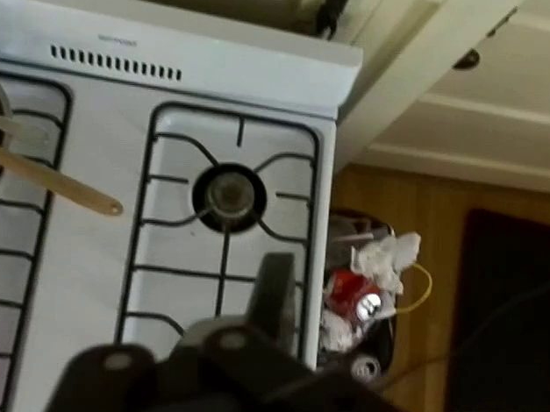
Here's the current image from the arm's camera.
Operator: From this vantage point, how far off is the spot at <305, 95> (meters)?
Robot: 0.910 meters
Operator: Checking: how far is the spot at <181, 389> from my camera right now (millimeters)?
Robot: 113 millimeters
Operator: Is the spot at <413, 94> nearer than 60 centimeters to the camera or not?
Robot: nope
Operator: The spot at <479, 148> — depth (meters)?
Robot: 1.699 meters
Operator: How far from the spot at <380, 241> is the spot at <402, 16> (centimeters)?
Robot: 46.1 centimeters
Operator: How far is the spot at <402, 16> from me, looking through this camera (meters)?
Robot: 0.813 meters
